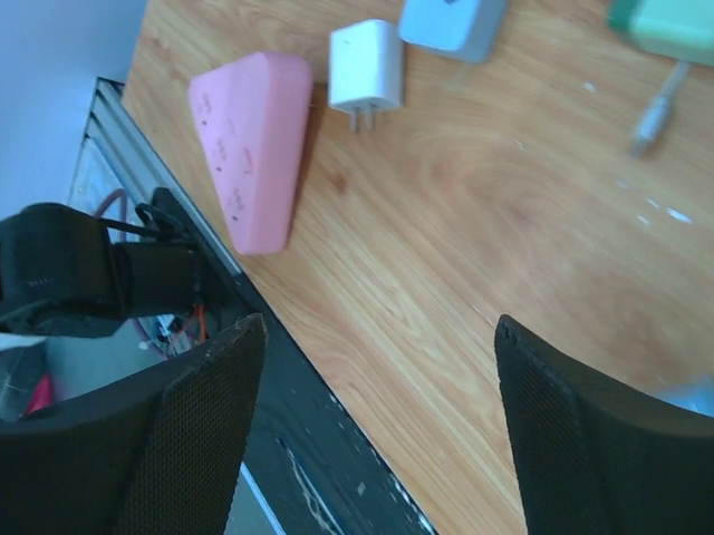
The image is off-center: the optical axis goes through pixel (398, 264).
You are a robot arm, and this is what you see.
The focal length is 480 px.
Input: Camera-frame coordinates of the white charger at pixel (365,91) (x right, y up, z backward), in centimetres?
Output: (-1.8, 9.6, -26.5)
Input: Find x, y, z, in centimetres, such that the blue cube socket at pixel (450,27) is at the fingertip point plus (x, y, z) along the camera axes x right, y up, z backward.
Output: (3.1, 13.3, -8.0)
